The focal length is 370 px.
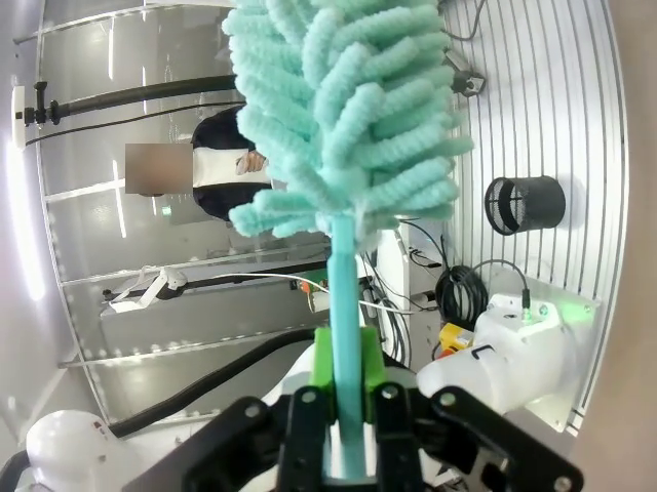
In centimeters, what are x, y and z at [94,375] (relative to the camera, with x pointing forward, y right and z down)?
(221.9, -173.8, 90.3)

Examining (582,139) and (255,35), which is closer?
(255,35)

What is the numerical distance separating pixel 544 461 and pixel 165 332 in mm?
2587

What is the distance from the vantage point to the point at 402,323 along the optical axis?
86.0cm

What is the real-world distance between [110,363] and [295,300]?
143.3 cm

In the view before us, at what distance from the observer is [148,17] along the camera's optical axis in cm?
180.5

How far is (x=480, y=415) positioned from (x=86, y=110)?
1.509ft

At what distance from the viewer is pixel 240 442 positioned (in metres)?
0.087

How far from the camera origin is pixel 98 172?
1.954 metres

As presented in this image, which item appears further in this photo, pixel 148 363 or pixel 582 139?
pixel 148 363

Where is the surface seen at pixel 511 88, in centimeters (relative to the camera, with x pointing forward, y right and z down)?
(50.4, 28.3, -26.0)

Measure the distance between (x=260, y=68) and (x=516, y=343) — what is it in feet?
1.544

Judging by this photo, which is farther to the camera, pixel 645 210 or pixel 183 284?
pixel 183 284

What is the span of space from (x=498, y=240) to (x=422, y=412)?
572 mm

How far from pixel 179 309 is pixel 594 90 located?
244.2cm

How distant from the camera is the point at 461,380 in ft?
1.386

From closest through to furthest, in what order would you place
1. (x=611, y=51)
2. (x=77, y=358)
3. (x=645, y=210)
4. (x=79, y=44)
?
1. (x=645, y=210)
2. (x=611, y=51)
3. (x=79, y=44)
4. (x=77, y=358)

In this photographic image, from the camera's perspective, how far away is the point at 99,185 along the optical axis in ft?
6.475

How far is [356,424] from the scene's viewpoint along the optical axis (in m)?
0.111

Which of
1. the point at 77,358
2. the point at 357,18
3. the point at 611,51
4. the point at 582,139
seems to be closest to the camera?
the point at 357,18

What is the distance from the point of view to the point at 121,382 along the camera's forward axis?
229.3 centimetres

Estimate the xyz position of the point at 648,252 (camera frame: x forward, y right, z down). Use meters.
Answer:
(0.230, 0.262, 0.000)

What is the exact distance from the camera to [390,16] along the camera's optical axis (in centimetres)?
10.1
